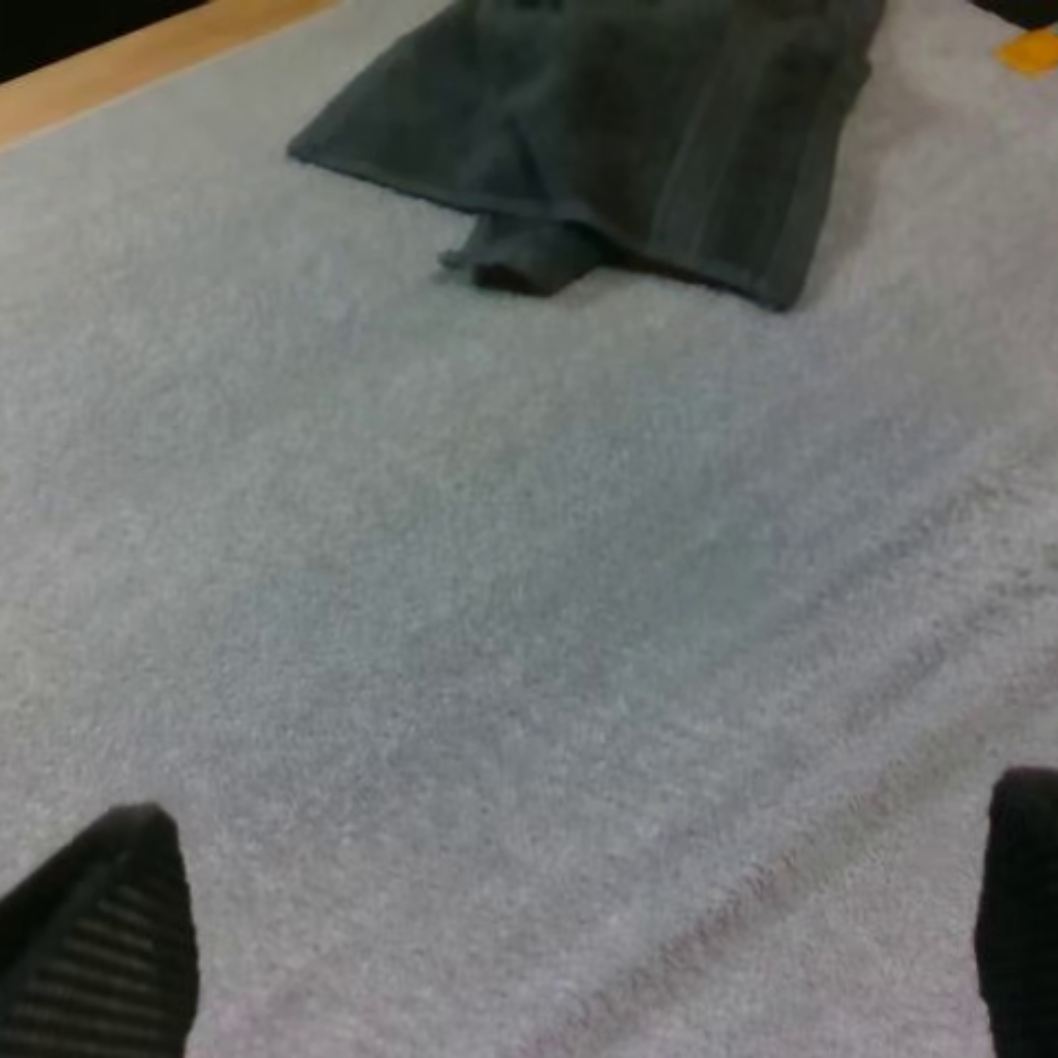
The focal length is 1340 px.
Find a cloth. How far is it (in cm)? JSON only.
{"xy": [655, 133], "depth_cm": 58.1}
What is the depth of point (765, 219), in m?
0.57
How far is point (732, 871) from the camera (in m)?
0.40
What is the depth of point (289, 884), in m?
0.40
